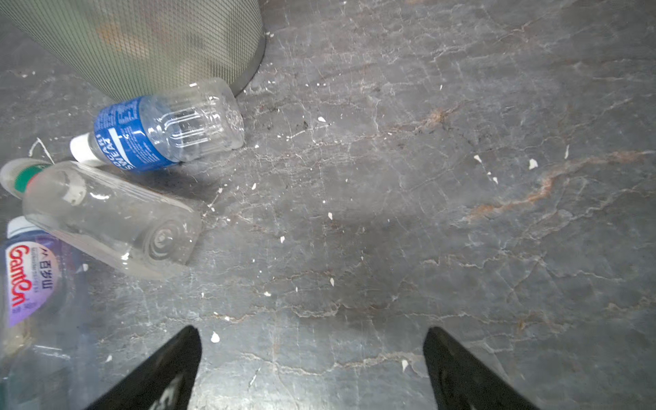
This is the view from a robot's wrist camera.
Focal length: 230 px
Q1. If the photo were flipped vertically, which side would the blue label at (x=126, y=146) be on, right or left?
A1. Left.

Q2. Turning the camera which way, right or left, would succeed in moving the blue-labelled bottle at (x=181, y=124) toward the centre of the frame?
A2. Left.

